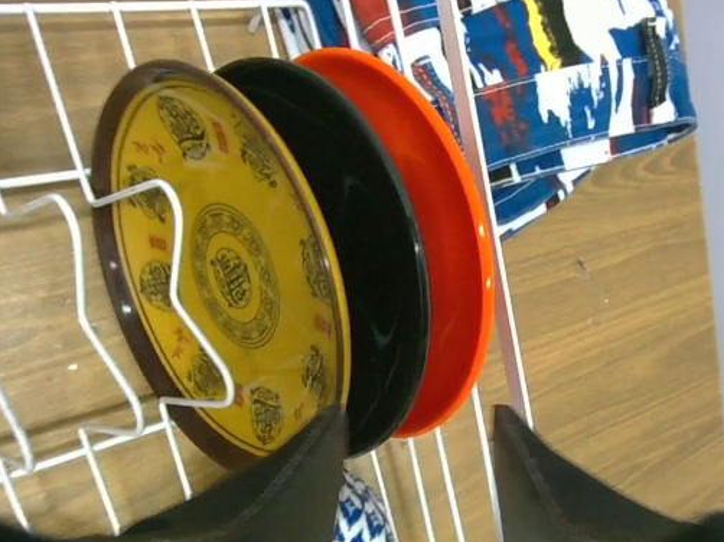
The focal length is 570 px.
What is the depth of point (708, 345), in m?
0.450
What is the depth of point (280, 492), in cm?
9.0
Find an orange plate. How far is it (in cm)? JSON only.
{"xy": [446, 212], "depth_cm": 17.8}
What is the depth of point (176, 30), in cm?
25.5
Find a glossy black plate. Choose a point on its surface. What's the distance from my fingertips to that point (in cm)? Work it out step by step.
Where the fingertips would meet: pixel (417, 419), depth ≈ 14.9 cm
Glossy black plate: pixel (359, 241), depth ≈ 17.2 cm
Ahead = object depth - fingertip depth = 17.2 - 14.9 = 2.3 cm
Right of the fingertips ≈ -1.8 cm
Down from the fingertips ≈ -5.1 cm
Straight-line distance = √(ahead² + right² + down²) = √(2.3² + (-1.8)² + (-5.1)²) = 5.9 cm
